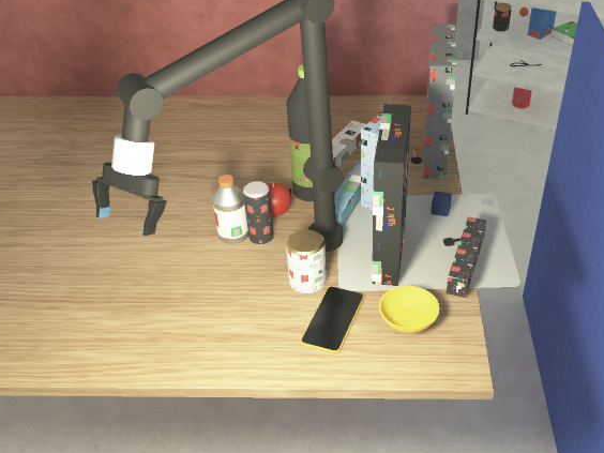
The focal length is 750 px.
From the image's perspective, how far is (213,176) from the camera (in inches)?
70.76

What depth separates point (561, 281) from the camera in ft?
6.66

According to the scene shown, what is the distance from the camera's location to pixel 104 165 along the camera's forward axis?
1.28m

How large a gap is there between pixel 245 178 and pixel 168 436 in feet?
2.83

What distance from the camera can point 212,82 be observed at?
206.5cm

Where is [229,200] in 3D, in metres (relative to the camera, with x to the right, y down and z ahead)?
(-0.147, -0.052, 1.537)

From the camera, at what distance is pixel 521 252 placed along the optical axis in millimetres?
2705

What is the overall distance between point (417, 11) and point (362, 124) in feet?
1.06

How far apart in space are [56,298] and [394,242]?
0.68 meters

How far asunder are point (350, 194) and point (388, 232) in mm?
264

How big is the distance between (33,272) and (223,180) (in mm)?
435

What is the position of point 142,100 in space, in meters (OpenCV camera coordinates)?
(-0.253, -0.201, 1.212)

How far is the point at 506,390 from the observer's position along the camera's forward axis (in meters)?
2.23

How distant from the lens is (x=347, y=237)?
159.8cm

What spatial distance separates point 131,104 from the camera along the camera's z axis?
1.21 metres

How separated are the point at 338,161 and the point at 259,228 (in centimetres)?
33.4

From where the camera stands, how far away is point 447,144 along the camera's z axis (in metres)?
1.68

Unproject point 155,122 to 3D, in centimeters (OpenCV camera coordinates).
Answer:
(-38.3, -27.3, 199.6)
